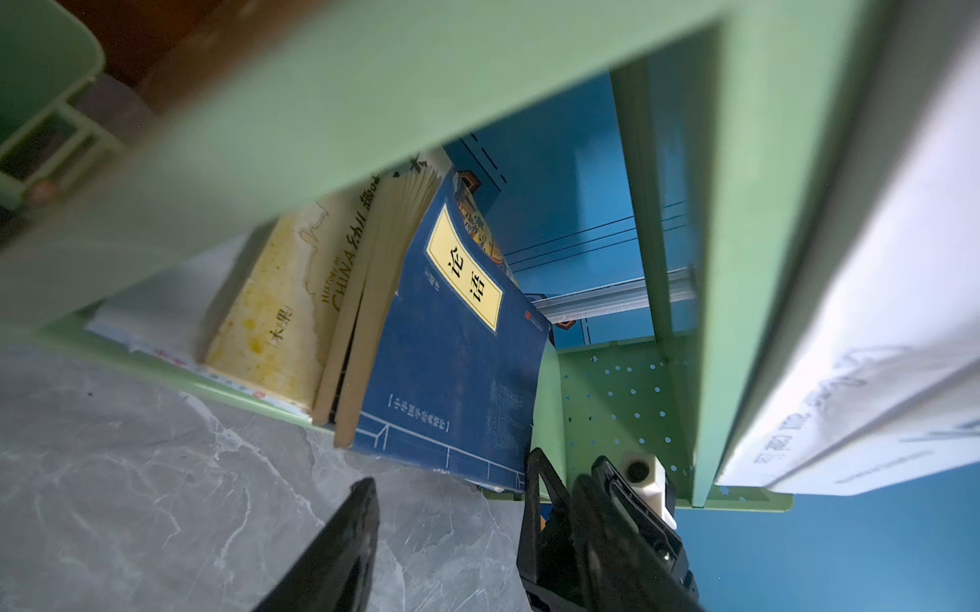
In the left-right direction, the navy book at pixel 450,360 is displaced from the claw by 13 millimetres left.
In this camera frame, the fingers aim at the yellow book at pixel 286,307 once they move up.
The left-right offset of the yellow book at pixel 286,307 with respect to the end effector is 72 millimetres left.
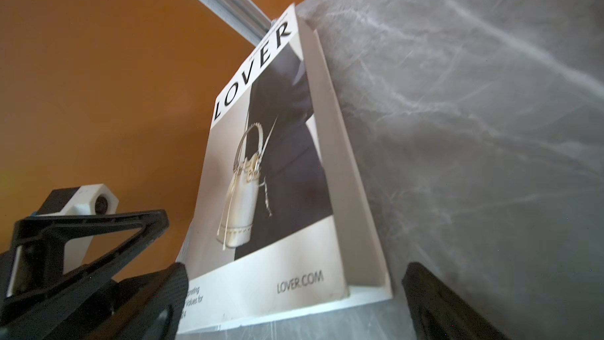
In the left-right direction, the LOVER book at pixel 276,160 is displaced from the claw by 11 millimetres left.
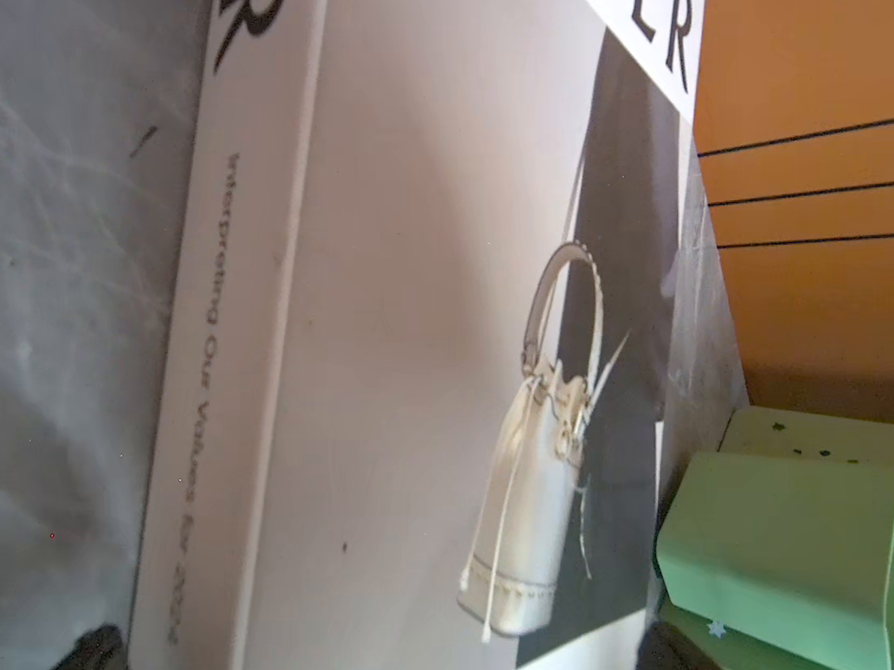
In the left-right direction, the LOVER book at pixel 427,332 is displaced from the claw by 10 millimetres right.
